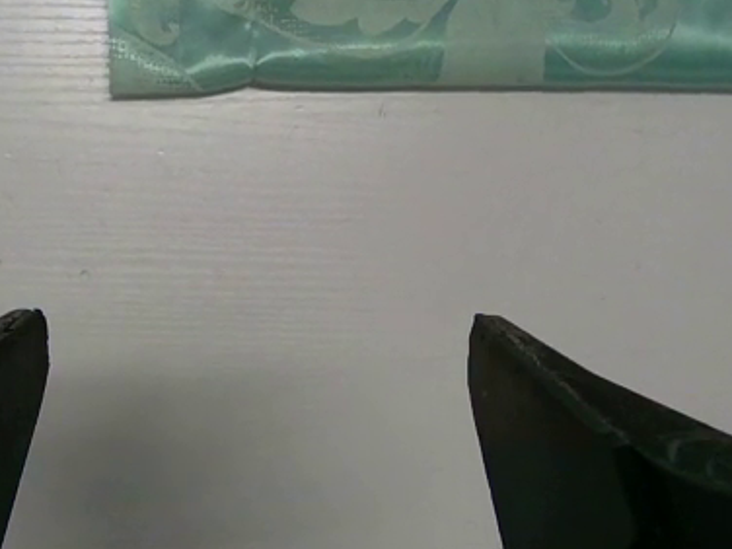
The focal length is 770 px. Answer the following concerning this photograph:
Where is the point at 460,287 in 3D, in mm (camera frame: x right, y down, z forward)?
(41, 5, 349)

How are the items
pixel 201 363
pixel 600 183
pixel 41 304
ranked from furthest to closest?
1. pixel 600 183
2. pixel 201 363
3. pixel 41 304

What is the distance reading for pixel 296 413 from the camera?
334 millimetres

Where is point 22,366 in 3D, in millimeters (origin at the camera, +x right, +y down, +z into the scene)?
(-61, 17, 131)

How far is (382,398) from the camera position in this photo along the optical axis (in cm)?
34.5

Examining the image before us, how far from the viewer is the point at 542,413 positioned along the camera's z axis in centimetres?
11.0

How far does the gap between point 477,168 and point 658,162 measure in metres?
0.091

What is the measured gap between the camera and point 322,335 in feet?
1.094

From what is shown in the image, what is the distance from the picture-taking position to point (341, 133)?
326 millimetres

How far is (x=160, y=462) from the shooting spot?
319 mm

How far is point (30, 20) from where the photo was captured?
0.285 metres

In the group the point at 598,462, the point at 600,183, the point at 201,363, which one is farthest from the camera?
the point at 600,183

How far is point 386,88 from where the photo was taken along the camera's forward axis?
33.0 cm

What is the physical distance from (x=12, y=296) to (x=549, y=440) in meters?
0.251

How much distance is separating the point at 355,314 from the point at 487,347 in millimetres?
200

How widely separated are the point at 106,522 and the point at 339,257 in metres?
0.150

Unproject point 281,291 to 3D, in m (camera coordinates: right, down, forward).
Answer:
(-0.037, 0.007, 0.326)

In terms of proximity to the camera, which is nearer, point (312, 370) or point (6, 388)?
point (6, 388)

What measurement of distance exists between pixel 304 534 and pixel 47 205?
18.1 cm

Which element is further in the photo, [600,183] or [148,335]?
[600,183]

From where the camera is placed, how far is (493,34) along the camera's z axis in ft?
1.085

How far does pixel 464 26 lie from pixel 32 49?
0.179 meters

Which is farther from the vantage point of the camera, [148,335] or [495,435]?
[148,335]
